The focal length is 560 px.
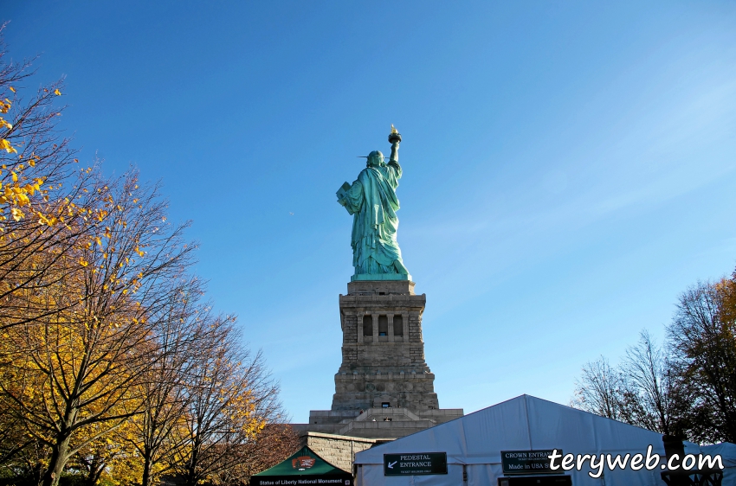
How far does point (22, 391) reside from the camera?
42.3ft

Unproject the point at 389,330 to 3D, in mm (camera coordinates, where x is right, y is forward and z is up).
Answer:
(1530, 40719, -6337)

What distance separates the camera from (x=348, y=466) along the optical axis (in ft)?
68.8

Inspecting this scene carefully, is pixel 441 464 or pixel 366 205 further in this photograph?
pixel 366 205

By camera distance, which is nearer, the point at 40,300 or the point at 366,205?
the point at 40,300

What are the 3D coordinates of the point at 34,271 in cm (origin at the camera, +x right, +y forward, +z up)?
(-685, 1159, -60)

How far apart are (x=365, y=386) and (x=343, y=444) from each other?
16.8 meters

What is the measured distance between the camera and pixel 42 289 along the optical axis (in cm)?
1352

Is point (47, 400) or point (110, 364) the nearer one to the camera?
point (110, 364)

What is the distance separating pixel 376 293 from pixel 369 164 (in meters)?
12.3

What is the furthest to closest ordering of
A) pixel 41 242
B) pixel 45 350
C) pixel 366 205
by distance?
pixel 366 205
pixel 45 350
pixel 41 242

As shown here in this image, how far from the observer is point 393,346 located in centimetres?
4006

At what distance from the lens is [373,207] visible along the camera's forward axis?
45906 millimetres

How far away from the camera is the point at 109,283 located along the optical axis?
42.7ft

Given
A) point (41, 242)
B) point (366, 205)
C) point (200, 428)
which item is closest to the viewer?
point (41, 242)

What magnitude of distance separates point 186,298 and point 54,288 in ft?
11.6

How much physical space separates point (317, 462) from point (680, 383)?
73.0ft

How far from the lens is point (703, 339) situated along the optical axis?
27.8m

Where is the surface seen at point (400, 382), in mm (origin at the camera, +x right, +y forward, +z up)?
(2185, 38000, -9410)

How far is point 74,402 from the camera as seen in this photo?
12.2 m

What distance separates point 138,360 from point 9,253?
4.03 meters

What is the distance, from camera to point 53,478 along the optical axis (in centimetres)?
1128

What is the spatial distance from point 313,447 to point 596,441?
9.34 meters
